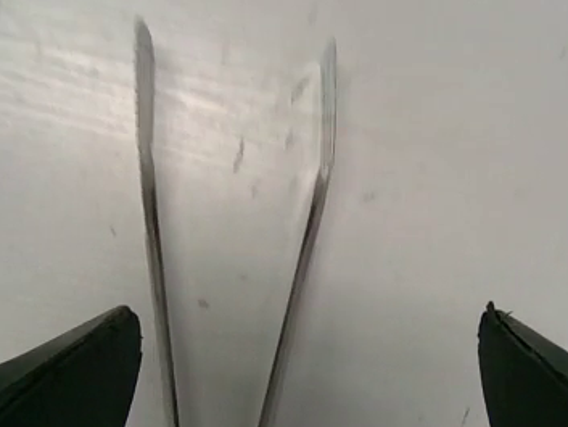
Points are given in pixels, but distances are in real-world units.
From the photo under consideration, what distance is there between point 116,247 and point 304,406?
11.5 cm

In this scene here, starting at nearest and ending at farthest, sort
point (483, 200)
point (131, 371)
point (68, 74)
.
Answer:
point (131, 371) < point (68, 74) < point (483, 200)

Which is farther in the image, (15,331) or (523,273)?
(523,273)

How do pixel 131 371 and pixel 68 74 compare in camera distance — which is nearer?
pixel 131 371

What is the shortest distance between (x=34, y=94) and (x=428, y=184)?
18.1 cm

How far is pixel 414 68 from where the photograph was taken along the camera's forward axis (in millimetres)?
299

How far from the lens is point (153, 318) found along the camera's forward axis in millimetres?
289

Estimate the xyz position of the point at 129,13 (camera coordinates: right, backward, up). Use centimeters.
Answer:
(-6.7, -28.5, 8.6)

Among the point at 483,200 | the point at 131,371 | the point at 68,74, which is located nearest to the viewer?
the point at 131,371

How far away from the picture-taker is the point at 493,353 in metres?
0.13

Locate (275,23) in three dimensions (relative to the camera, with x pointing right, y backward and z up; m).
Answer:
(-0.003, -0.292, 0.086)

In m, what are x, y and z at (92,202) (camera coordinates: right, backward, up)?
(-0.084, -0.285, 0.005)

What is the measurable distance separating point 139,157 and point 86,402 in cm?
18.1

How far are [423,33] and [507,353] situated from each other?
0.695ft

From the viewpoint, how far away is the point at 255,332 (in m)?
0.29

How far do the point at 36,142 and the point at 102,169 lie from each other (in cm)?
2.9

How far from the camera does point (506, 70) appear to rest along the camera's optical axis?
30.4cm

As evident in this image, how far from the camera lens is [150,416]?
29.0 cm

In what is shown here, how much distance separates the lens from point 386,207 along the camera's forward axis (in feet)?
0.98

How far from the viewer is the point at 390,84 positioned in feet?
0.98

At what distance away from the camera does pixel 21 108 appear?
0.28 meters

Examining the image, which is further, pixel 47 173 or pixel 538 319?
pixel 538 319

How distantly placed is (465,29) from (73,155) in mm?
190
